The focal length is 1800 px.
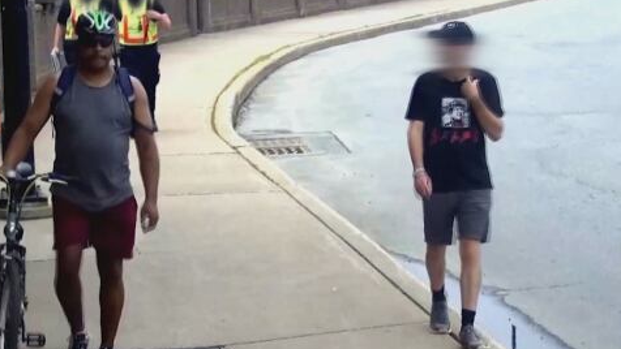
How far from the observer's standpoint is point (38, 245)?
11.7m

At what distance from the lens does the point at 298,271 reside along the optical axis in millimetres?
10735

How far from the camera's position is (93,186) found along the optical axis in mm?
8052

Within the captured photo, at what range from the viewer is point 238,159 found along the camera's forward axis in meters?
15.6

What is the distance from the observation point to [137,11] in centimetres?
1549

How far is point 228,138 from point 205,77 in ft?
18.5

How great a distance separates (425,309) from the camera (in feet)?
31.8

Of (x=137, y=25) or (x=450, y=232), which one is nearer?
(x=450, y=232)

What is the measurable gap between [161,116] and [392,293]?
886 cm

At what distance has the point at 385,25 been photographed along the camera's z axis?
103 ft

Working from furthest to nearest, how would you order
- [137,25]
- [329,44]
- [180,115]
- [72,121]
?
[329,44] > [180,115] > [137,25] > [72,121]

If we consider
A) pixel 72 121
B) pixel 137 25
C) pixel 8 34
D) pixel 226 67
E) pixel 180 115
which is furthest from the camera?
pixel 226 67

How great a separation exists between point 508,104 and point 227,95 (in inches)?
126

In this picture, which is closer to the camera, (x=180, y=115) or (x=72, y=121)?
(x=72, y=121)

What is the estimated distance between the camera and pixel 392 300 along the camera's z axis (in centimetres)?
994

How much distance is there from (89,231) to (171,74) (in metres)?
14.9

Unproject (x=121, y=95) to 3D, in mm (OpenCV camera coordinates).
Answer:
(-845, -354, 8076)

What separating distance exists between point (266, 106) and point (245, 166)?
5.91 metres

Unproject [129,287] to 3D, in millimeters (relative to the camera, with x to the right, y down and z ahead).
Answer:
(-1041, 651, 10372)

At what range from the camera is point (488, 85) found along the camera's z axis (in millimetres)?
8932

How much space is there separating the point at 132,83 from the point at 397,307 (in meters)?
2.33

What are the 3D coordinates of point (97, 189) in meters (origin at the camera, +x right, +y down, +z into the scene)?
(-0.95, 0.07, 8.05)

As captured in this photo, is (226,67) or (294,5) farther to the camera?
(294,5)
